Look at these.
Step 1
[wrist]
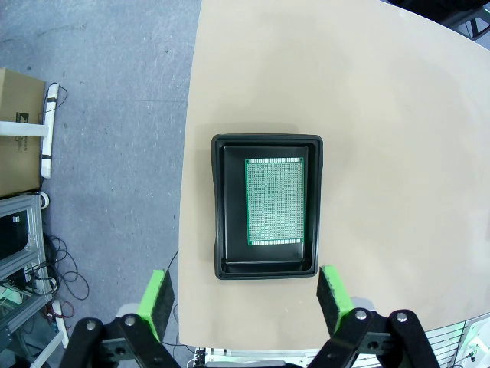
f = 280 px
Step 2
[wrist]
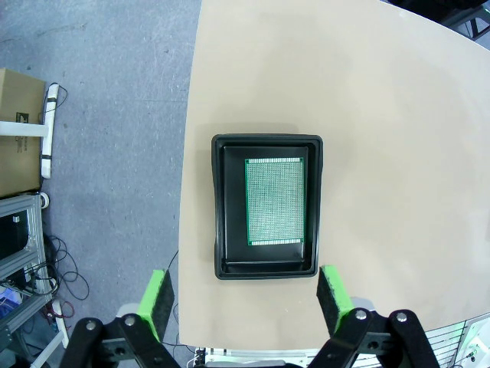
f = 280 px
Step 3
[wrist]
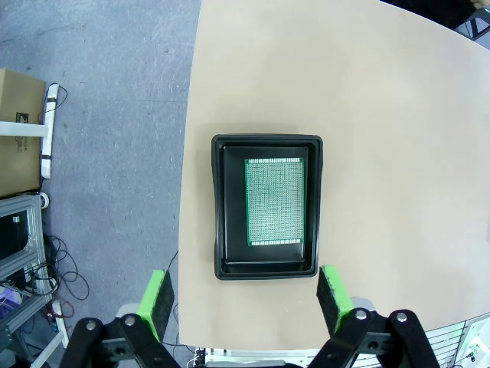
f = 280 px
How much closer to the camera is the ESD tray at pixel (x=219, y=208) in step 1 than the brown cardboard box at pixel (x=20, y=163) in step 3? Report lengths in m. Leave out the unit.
0.675
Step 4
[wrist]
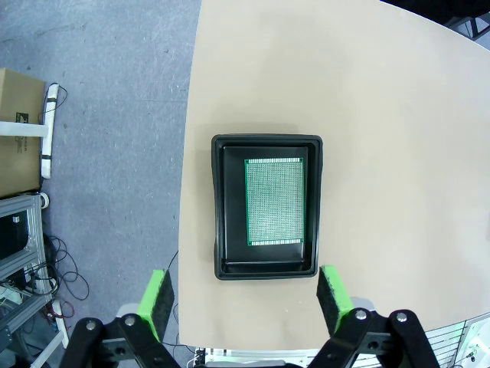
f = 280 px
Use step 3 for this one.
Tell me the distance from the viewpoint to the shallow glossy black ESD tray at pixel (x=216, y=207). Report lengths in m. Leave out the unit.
0.338
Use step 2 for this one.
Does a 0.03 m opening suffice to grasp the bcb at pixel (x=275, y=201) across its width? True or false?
false
